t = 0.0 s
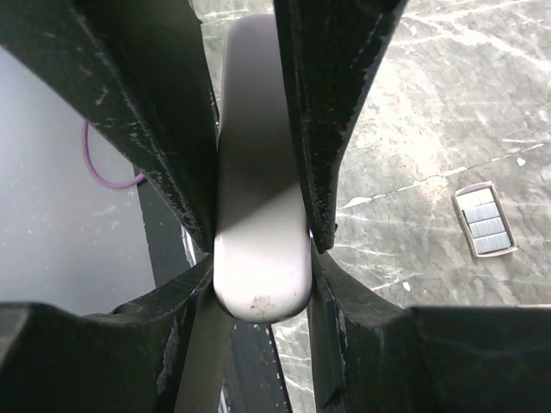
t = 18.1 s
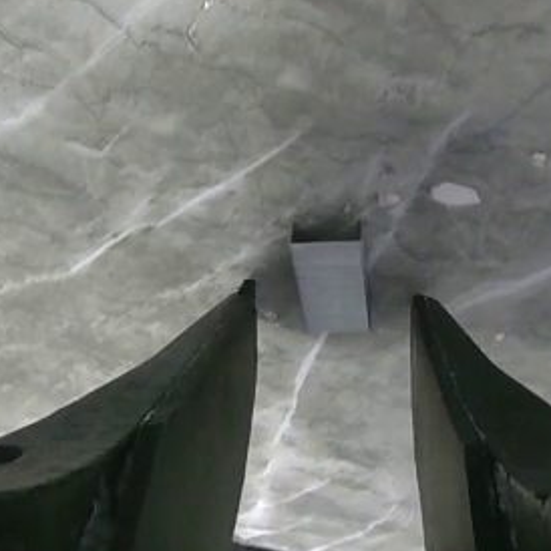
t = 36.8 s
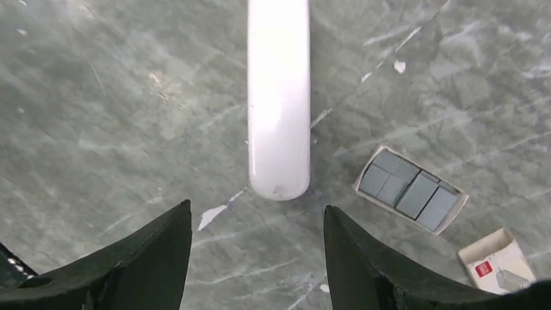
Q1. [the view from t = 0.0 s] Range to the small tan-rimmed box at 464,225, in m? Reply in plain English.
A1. The camera is 0.286 m from the small tan-rimmed box at 464,225.

